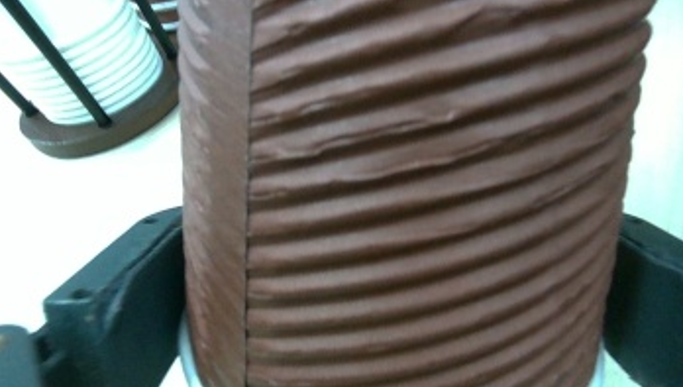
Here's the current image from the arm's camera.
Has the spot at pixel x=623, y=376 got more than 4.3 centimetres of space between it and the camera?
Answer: Yes.
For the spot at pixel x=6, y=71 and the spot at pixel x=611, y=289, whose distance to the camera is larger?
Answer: spot at pixel x=6, y=71
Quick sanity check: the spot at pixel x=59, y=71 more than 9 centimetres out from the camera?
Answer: Yes.
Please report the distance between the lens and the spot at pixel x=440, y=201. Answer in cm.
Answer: 4.7
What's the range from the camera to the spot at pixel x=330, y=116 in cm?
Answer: 4.4
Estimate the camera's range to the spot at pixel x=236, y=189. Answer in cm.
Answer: 4.9
